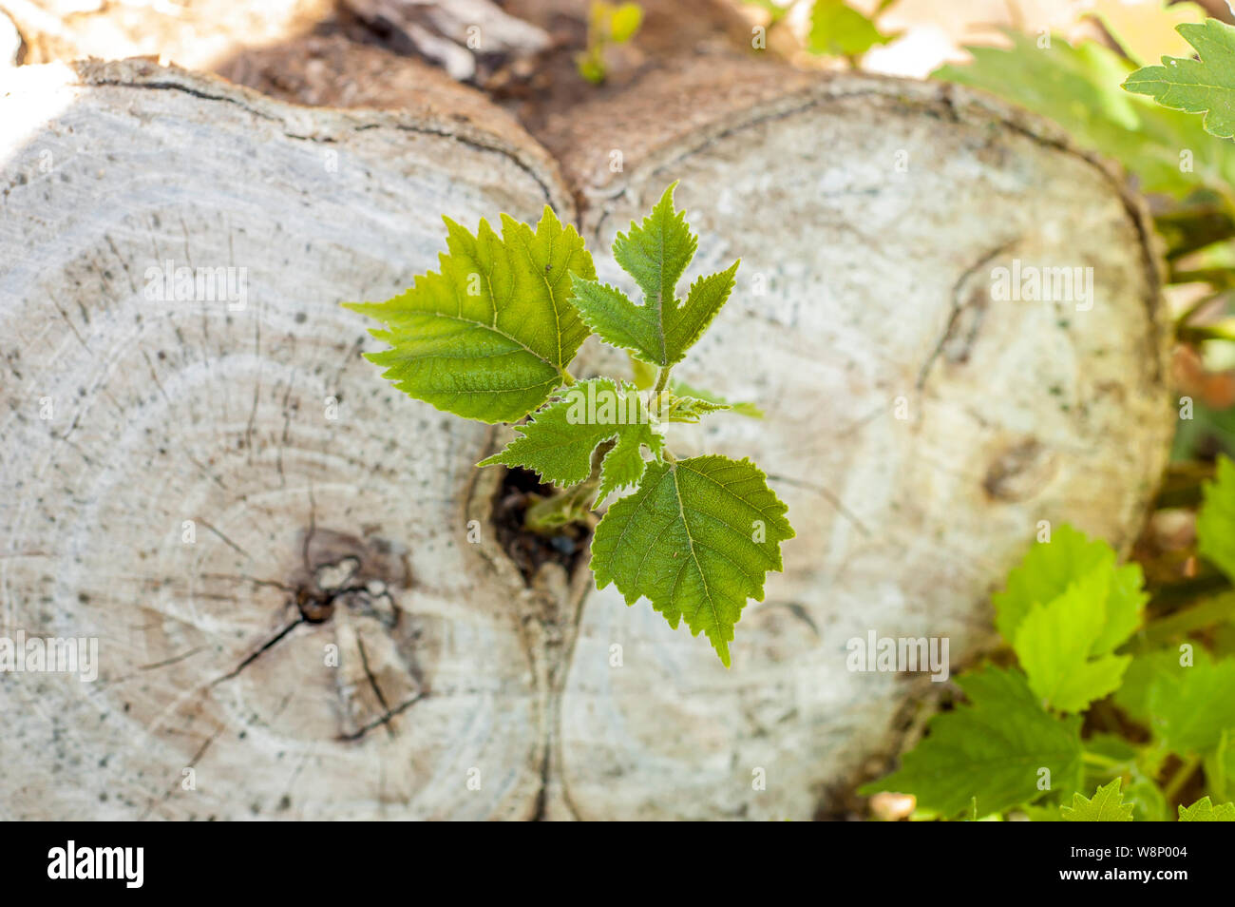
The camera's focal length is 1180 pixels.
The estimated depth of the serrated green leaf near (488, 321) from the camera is 37 cm.
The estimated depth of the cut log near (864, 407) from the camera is 49 cm.
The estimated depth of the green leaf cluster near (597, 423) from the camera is 36 cm.
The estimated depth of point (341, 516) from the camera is 43 cm.
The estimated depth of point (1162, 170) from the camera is 57 cm.
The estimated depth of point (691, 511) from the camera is 37 cm.
